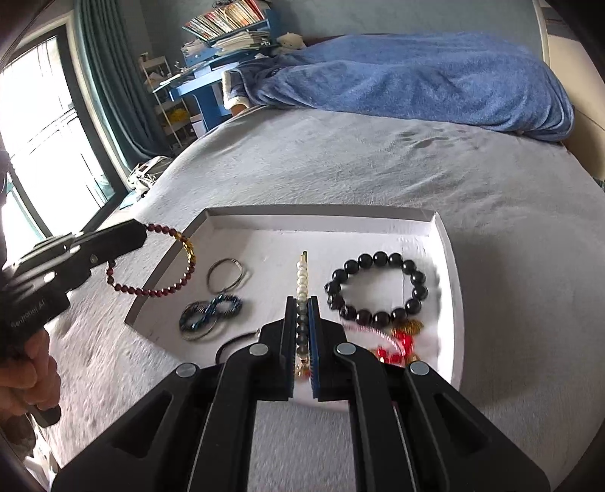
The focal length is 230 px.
depth from camera for the point at 380,254
In centimeters, please. Return JSON. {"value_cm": 20.8}
Quick one: depth of the point at 247,66? In centimeters, please. Return JSON. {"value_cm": 73.9}
Tell me how far into the scene the point at 179,130 sits, measured from the camera. In centimeters, please. Return JSON. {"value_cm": 168.4}
What distance separates the point at 266,190 from the point at 138,110? In centimeters, please. Return JSON. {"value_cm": 183.8}
If you measured straight from the point at 179,130 to the point at 380,254 with a ruler, what would you get? In centimeters, please. Return JSON. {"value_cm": 214.5}
Is the point at 203,59 more remote from the camera than the point at 266,190? Return JSON. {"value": true}
camera to the point at 138,110 distance pls
In centimeters, please. Return JSON. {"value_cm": 128.4}
